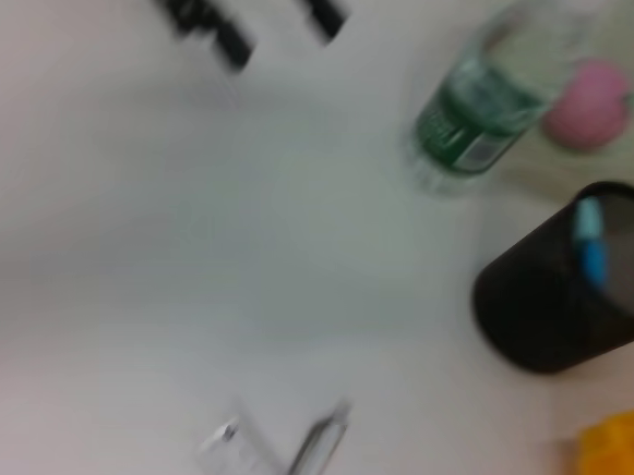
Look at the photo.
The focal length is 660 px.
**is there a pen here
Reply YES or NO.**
YES

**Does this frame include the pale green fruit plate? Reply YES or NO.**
NO

